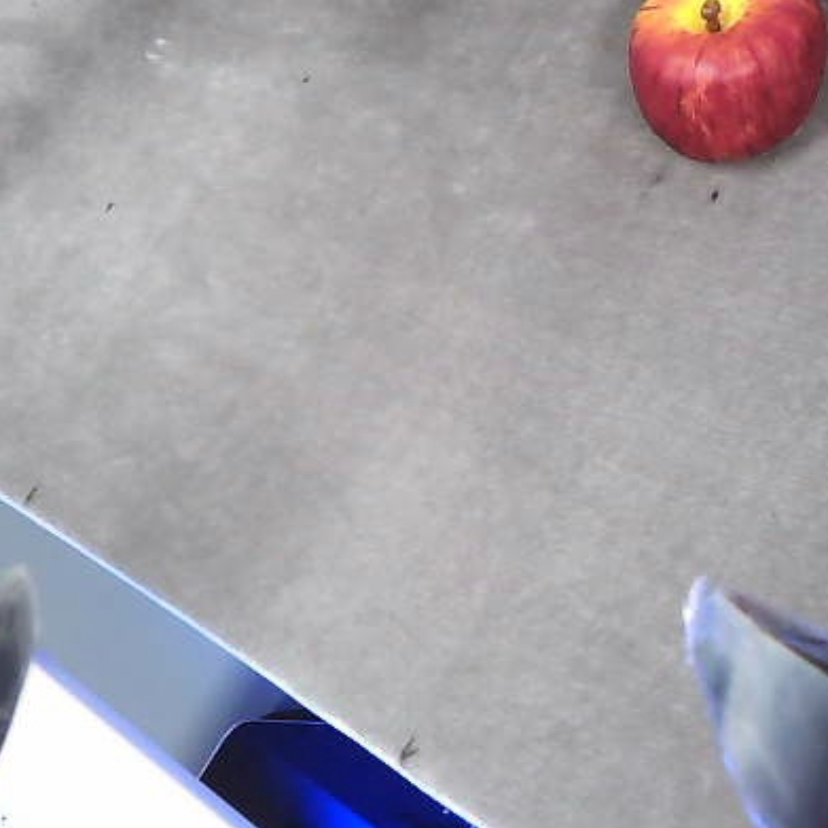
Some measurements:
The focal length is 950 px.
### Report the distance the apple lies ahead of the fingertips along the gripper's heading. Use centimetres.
25.1

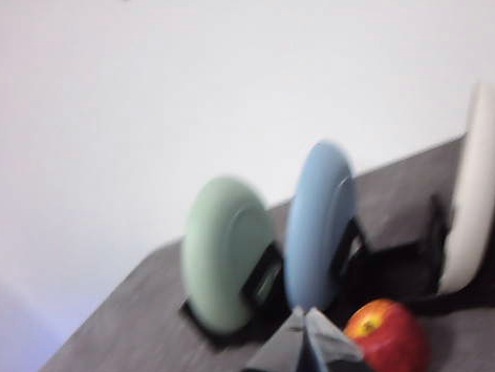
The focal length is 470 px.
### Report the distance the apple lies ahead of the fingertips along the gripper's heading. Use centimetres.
21.3

